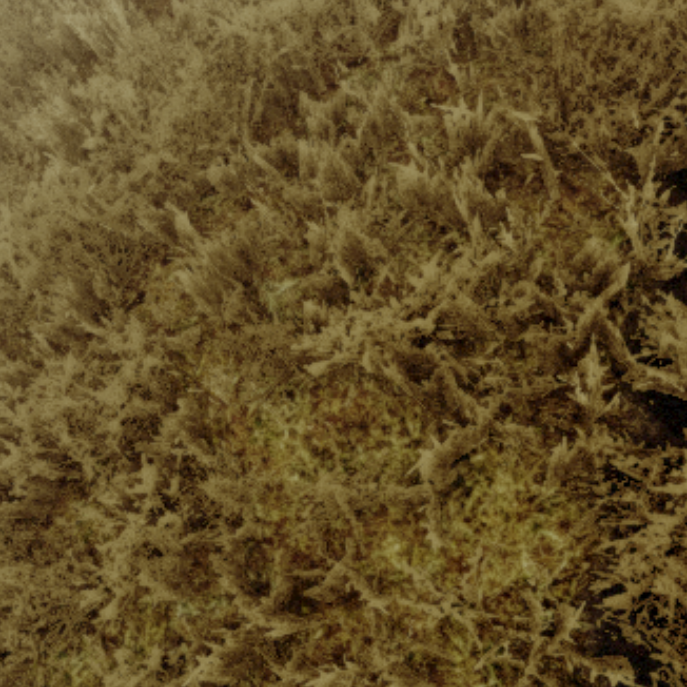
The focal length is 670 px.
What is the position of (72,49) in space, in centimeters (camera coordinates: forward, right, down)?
(436, -182, -196)

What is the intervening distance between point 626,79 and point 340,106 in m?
1.28

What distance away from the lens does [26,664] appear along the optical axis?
2.93 metres

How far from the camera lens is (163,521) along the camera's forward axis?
2474mm

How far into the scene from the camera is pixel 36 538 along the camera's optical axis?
127 inches

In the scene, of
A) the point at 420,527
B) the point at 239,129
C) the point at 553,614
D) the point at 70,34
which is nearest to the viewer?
the point at 553,614

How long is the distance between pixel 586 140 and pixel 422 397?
1.18 metres

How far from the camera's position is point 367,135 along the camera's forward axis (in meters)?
3.47

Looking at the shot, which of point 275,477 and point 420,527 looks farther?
point 275,477

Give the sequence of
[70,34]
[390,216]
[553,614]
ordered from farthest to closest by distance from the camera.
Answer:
[70,34]
[390,216]
[553,614]

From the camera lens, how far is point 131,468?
3136mm

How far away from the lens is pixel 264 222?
11.4 feet

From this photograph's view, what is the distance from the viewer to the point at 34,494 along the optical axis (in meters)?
3.10

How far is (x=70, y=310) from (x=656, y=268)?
2.67 metres

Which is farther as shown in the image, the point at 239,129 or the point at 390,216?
the point at 239,129

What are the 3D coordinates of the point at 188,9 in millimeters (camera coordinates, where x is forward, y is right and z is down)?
(3849, -907, -1895)

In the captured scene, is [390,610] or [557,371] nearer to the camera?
[390,610]

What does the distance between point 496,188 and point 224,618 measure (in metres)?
2.31

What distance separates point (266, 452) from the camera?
3111 mm

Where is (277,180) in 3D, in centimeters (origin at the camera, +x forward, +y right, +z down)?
(358, -38, -85)

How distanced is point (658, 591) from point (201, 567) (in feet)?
5.85

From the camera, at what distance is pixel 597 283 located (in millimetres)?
2973

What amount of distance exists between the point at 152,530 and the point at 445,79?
2.64 m
